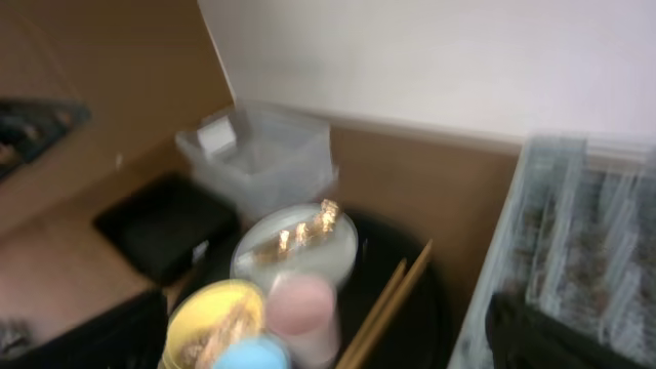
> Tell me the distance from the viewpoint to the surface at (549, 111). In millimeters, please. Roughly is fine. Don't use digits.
five hundred seventy-one millimetres
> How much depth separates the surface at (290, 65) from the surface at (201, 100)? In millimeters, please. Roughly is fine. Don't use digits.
one hundred fifty-eight millimetres
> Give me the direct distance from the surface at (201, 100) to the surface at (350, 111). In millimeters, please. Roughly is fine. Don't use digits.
five hundred millimetres
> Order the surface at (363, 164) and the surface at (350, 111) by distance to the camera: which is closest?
the surface at (363, 164)
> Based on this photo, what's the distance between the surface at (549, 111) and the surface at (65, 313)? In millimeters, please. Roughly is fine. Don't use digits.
eight hundred sixty-two millimetres
